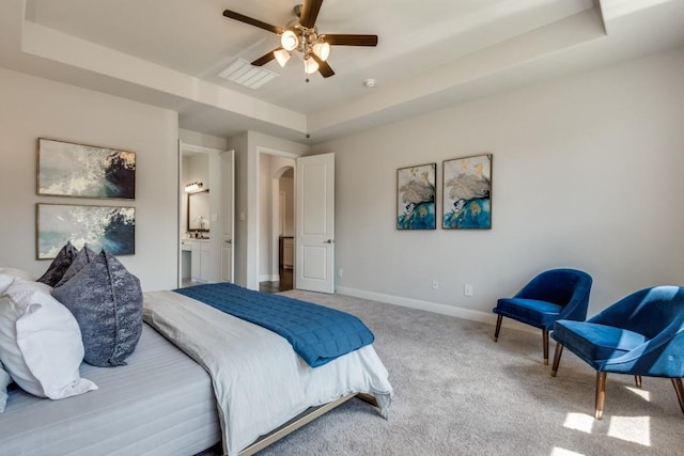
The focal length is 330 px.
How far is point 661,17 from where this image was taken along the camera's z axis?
2.32 meters

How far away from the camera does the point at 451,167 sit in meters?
3.97

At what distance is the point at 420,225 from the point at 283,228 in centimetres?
458

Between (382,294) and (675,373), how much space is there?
3.21 meters

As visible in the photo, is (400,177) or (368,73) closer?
(368,73)

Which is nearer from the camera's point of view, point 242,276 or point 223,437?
point 223,437

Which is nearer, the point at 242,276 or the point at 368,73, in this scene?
the point at 368,73

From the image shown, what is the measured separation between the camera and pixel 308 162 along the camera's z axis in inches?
216

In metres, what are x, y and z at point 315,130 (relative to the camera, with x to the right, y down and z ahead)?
(-0.40, -1.48, 4.98)

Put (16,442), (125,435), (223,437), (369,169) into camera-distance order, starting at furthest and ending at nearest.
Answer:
(369,169) → (223,437) → (125,435) → (16,442)

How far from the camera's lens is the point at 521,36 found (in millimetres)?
2951

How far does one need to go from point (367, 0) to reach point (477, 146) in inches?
80.5

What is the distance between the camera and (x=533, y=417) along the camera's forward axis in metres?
1.90

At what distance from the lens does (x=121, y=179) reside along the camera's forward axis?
366 cm

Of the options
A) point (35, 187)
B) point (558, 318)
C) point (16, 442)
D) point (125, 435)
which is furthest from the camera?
point (35, 187)

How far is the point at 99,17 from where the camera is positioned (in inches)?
106

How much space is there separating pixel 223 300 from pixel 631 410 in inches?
104

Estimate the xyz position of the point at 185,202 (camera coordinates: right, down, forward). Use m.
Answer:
(-3.64, -0.60, 7.61)

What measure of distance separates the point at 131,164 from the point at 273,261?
3.61 m

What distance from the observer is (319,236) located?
5.35m

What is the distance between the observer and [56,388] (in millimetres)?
1092

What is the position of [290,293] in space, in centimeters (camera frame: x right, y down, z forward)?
(-83, 105, 525)

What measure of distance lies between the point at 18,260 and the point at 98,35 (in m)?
2.21
